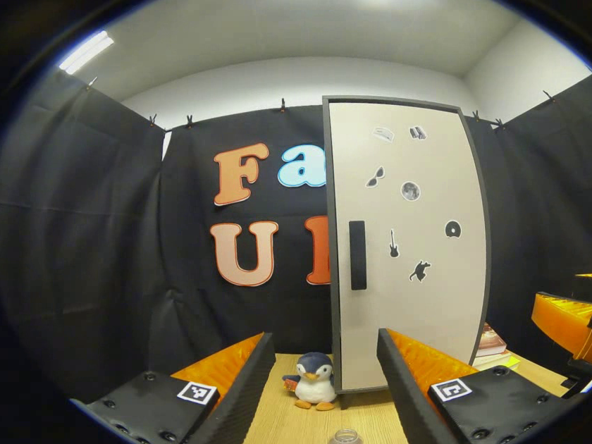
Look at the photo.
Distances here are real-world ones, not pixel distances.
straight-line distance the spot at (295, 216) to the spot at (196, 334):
812 millimeters
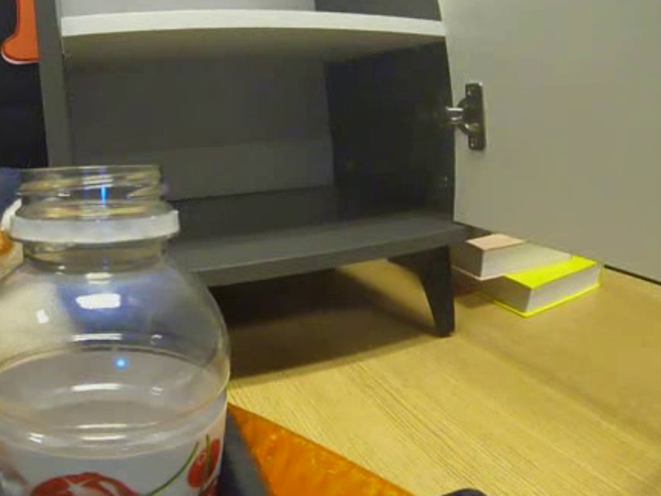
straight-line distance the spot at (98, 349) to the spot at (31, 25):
745 millimeters
